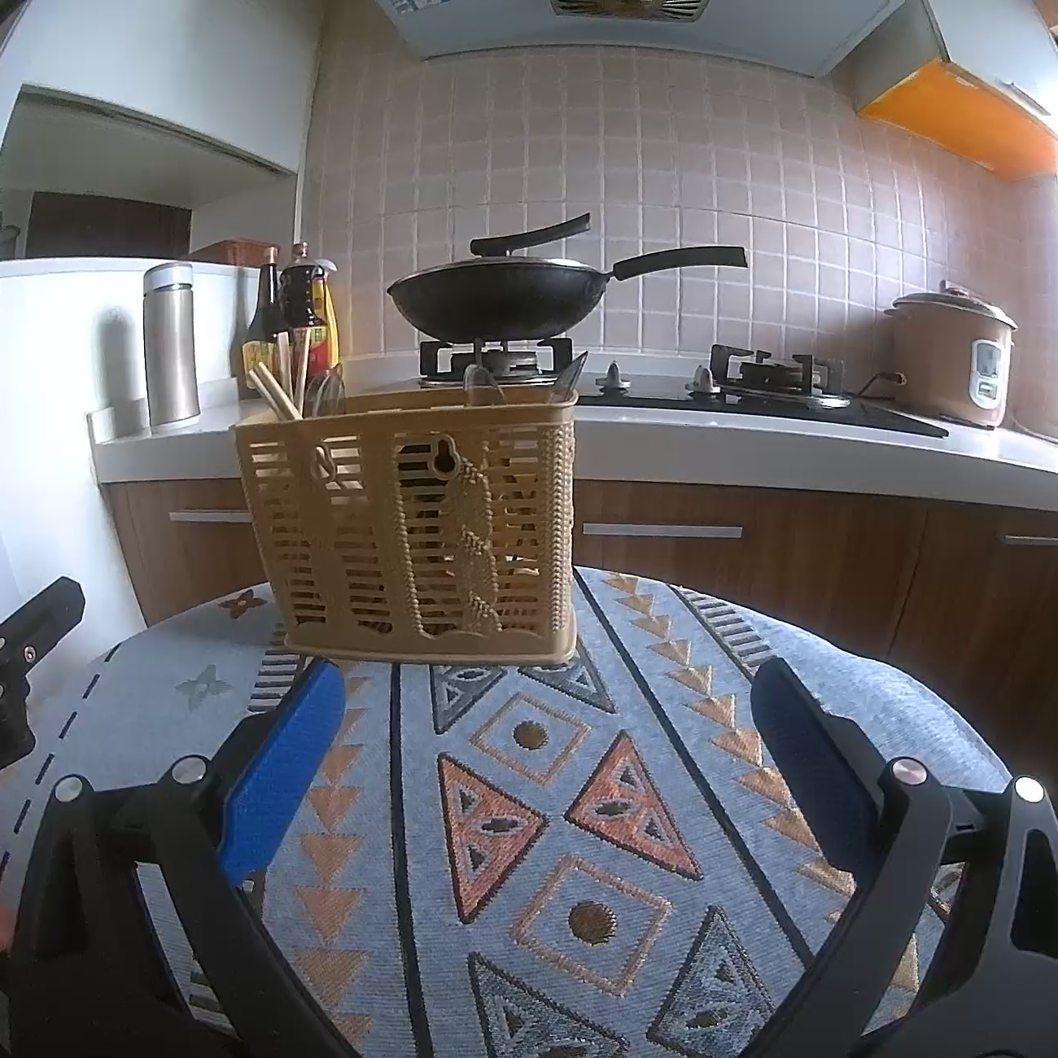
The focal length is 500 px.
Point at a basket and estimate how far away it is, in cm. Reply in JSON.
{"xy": [412, 523], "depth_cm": 24.3}
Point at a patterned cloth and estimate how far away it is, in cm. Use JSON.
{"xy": [561, 861], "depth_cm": 16.2}
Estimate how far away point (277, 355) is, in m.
0.713
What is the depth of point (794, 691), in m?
0.090
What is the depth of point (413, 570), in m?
0.255
